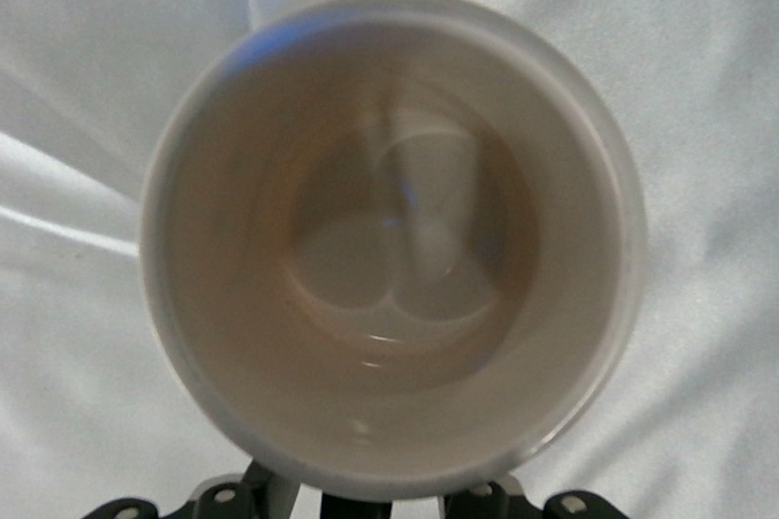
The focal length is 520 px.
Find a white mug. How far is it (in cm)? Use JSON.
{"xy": [392, 238], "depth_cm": 16.9}
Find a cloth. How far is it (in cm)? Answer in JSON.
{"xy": [694, 30], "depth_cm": 17.4}
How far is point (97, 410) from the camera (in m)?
0.19
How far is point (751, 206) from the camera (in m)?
0.18
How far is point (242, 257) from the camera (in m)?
0.14
